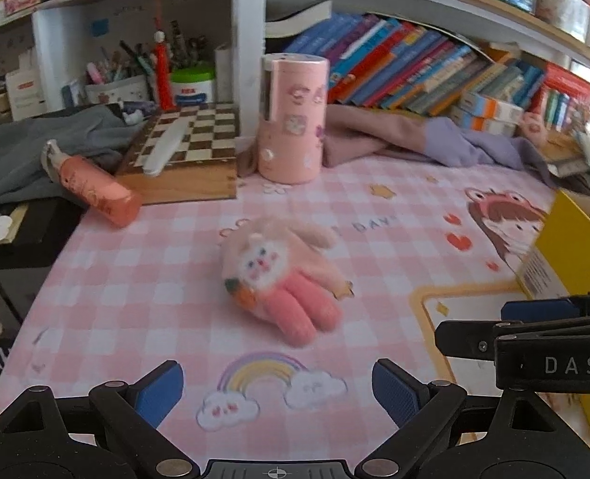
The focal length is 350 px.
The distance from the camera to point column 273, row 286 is 25.8 cm.
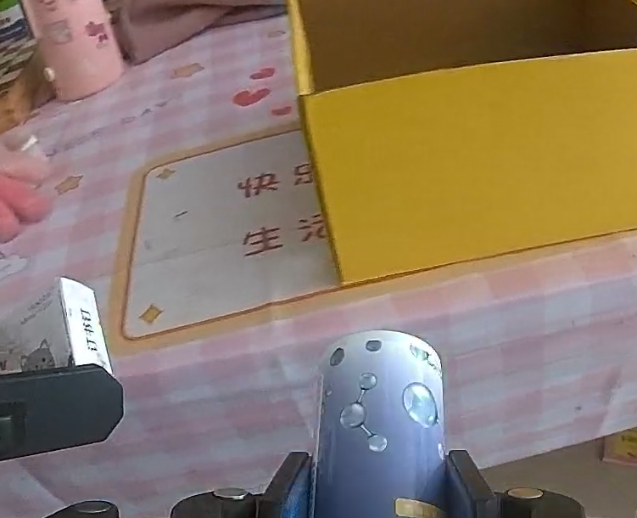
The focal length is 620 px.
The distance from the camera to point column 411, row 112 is 27.8 cm.
